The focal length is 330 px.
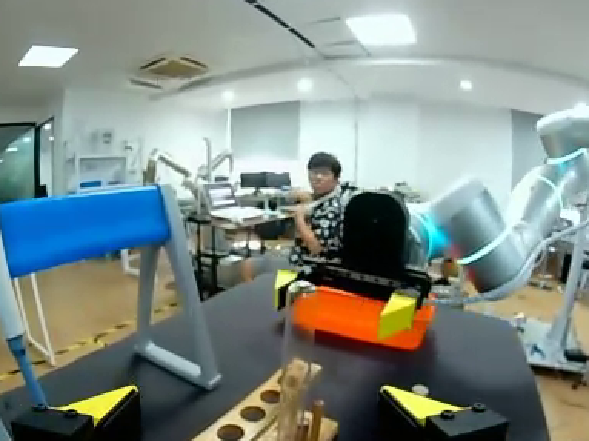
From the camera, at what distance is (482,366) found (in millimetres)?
457

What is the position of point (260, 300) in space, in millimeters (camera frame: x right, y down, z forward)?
(-76, 181, 722)

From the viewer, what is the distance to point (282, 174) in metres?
5.817

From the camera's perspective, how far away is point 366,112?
5.176 metres

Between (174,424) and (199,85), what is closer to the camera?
(174,424)

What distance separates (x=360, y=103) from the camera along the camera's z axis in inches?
205.30

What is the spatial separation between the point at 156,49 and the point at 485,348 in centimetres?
400.6

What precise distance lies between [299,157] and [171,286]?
11.789 feet

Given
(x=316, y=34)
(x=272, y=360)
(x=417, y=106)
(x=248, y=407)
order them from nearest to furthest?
(x=248, y=407), (x=272, y=360), (x=316, y=34), (x=417, y=106)

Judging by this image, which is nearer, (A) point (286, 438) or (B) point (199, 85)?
(A) point (286, 438)

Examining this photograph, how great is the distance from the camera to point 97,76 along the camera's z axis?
362.2cm

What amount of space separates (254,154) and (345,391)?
238.18 inches

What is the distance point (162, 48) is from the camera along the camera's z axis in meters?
3.190

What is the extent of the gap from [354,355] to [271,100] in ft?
18.982

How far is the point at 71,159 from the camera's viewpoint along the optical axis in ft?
12.603

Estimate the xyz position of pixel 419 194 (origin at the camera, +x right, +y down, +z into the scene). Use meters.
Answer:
(1.875, -0.437, 4.686)

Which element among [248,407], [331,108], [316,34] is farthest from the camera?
[331,108]

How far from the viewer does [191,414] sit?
0.330 m

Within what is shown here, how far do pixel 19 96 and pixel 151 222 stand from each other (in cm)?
535.6

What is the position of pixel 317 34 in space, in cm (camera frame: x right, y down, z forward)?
(29.3, -200.1, 308.6)

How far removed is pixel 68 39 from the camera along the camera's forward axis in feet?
7.762

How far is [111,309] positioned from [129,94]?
12.442ft

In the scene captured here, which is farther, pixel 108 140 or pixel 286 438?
pixel 108 140
